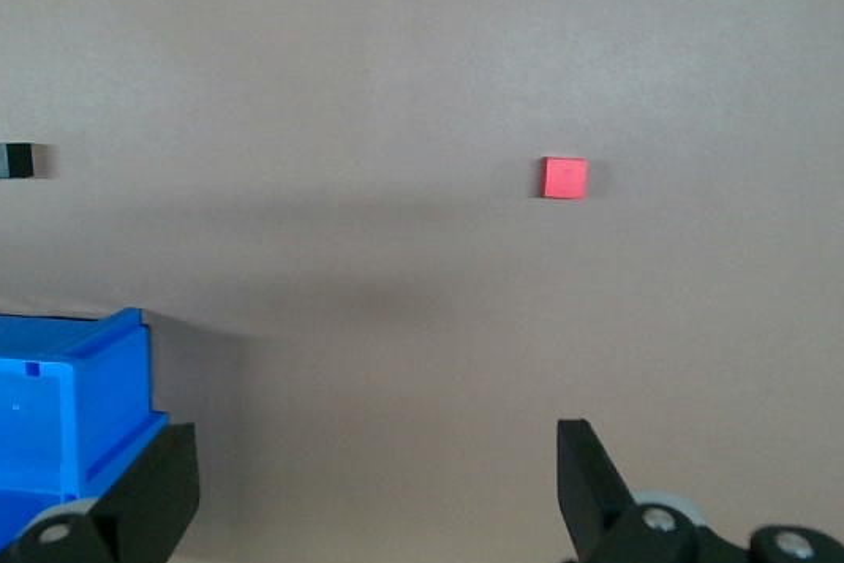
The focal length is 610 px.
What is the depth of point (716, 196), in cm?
56.3
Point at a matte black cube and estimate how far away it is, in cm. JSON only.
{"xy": [0, 160], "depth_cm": 59.9}
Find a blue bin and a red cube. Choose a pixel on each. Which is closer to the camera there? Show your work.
Blue bin: pixel (29, 408), depth ≈ 67.1 cm
Red cube: pixel (563, 171), depth ≈ 56.3 cm
Comparison: 56.3 < 67.1
Closer to the camera: red cube
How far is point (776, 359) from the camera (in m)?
0.577
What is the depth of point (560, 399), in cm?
60.8
